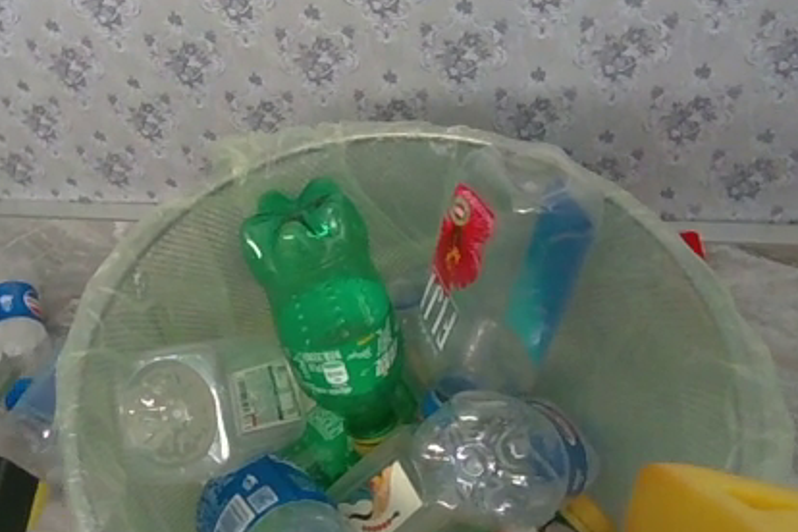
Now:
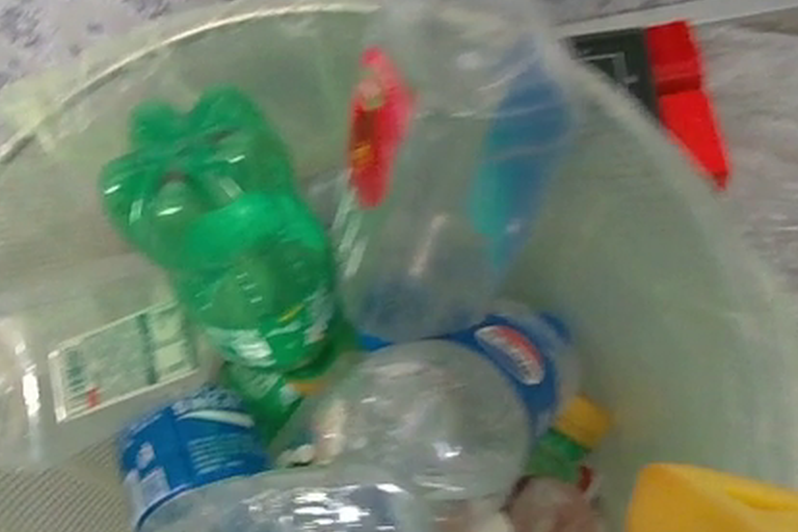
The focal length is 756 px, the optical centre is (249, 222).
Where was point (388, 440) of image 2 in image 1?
[471, 450]
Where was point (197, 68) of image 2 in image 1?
[360, 163]
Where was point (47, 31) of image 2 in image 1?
[168, 129]
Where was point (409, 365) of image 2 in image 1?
[489, 397]
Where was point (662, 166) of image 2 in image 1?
[694, 276]
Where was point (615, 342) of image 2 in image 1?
[636, 419]
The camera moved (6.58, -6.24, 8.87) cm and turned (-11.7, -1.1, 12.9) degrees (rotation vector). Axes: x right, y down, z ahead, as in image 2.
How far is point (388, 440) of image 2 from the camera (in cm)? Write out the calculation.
In image 1: (471, 450)
Lens distortion: small
Corrected for the turn = (471, 450) rotated by (11.7, 1.1, -12.9) degrees = (506, 237)
Parallax in y = 237 - 440 = -203 px
Pixels from centre = 237 - 222 = 15 px
Depth = (focal length · move down - pixels from centre · move ahead) / parallax = (756 · (-6.24) - 15 · 8.87) / (-203) = (-4717.44 - 133.05) / (-203) = -4850.49 / (-203) = 23.9 cm
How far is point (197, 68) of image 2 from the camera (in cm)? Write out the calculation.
In image 1: (360, 163)
Lens distortion: small
Corrected for the turn = (360, 163) rotated by (11.7, 1.1, -12.9) degrees = (345, -23)
Parallax in x = 345 - 197 = 148 px
Pixels from centre = 345 - 249 = 96 px
Depth = (focal length · move right - pixels from centre · move ahead) / parallax = (756 · 6.58 - 96 · 8.87) / 148 = (4974.48 - 851.52) / 148 = 4122.96 / 148 = 27.9 cm
